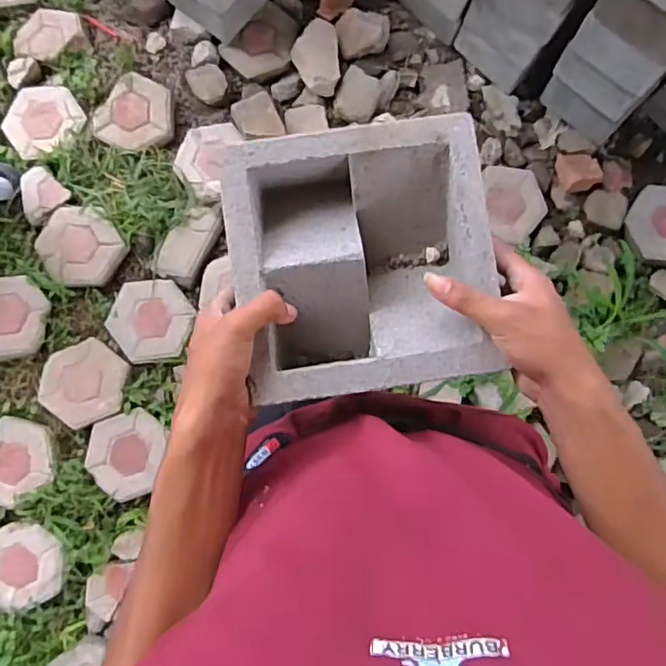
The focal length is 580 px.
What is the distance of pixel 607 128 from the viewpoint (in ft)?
4.67

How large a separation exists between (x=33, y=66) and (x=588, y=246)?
153.5 cm

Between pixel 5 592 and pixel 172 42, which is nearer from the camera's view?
pixel 5 592

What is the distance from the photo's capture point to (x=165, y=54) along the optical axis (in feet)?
5.22

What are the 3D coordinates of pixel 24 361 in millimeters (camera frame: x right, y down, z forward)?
(-765, 70, 1436)

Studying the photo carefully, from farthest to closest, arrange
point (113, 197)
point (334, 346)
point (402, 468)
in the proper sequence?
point (113, 197), point (334, 346), point (402, 468)

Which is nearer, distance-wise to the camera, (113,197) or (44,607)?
(44,607)

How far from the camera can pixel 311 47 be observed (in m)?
1.50

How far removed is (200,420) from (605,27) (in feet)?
4.21

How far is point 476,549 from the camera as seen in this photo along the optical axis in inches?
10.21

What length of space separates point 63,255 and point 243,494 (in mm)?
1223

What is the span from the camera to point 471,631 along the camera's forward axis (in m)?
0.21

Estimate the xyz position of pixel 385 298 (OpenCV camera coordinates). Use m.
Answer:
(0.043, -0.029, 0.479)

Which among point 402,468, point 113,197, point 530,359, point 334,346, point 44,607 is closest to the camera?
point 402,468

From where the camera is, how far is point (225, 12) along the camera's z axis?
1.42 meters

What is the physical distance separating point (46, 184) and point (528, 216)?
1.26 metres

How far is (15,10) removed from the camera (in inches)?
63.13

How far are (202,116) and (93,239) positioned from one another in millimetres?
440

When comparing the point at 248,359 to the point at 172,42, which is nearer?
the point at 248,359

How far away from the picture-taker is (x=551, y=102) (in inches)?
59.82

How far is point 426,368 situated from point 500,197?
1.19 metres

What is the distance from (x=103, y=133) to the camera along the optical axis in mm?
1501

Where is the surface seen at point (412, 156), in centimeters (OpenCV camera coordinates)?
(6.2, -13.7, 44.9)
